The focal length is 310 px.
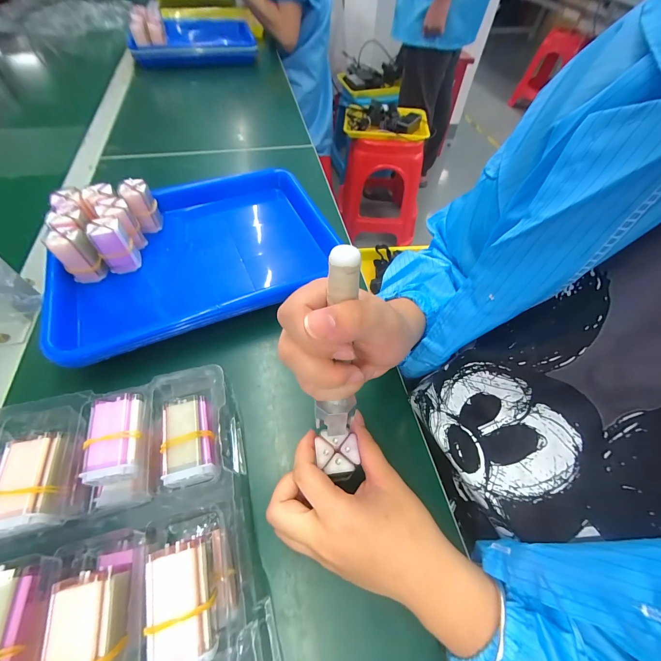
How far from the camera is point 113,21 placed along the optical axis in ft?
3.210

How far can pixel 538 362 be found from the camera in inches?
6.77

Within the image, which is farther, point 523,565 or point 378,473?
point 378,473

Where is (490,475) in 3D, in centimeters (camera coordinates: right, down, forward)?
(11.3, 10.2, 21.6)

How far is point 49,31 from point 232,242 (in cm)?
116.1

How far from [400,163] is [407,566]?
1.377 metres

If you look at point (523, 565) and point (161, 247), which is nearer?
point (523, 565)

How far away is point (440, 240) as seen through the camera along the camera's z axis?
0.324 m

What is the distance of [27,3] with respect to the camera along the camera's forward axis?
101.5cm

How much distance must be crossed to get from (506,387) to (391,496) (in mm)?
111

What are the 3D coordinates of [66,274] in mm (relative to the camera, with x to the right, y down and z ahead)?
(-299, -63, 346)

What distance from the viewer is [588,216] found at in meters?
0.148

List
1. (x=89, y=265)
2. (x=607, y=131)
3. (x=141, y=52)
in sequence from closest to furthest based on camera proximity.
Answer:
(x=607, y=131), (x=89, y=265), (x=141, y=52)

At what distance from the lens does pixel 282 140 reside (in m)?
1.189

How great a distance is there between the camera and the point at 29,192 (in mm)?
529

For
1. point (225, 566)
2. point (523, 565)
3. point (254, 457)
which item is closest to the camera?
point (523, 565)

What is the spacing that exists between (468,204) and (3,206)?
0.740 meters

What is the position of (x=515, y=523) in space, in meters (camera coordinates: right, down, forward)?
(0.118, 0.124, 0.196)

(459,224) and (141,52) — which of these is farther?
(141,52)

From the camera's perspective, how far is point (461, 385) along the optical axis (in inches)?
8.88

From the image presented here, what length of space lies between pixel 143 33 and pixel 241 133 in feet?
1.231

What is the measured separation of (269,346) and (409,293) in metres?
0.173

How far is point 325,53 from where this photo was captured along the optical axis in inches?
41.02
